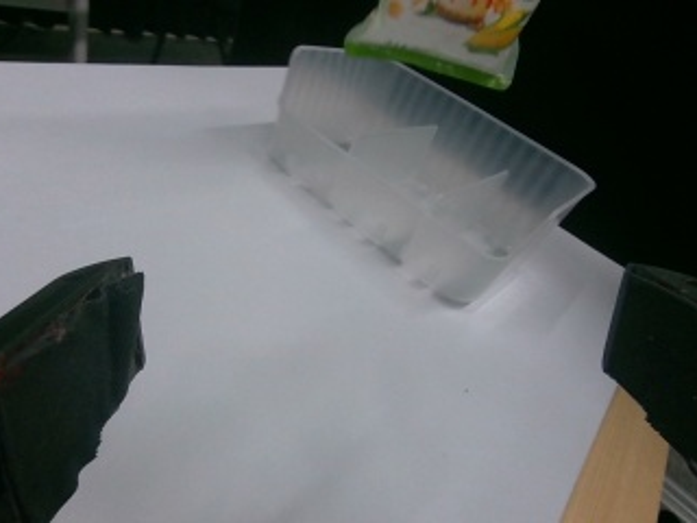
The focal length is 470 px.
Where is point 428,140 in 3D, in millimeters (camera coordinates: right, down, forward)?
(72, -110, 433)

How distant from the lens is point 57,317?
63 millimetres

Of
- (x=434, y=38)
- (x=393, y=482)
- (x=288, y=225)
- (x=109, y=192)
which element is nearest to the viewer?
(x=393, y=482)

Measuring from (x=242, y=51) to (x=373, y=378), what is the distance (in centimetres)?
156.3

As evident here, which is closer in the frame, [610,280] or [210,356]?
[210,356]

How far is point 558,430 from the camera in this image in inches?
11.02

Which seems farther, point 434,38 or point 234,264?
point 434,38

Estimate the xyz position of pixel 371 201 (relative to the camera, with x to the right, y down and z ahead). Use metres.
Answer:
(0.016, -0.044, 0.345)

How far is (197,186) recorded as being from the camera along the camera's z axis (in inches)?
13.24

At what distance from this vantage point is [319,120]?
1.400 ft

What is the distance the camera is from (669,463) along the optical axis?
294mm

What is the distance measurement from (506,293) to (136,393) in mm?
282

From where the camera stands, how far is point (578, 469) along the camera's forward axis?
26.2cm

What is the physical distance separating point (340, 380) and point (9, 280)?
171mm

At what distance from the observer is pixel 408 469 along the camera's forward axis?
0.731 ft

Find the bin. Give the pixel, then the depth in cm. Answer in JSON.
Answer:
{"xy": [434, 205], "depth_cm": 32.6}

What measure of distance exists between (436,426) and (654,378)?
182mm

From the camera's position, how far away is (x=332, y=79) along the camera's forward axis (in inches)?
16.38
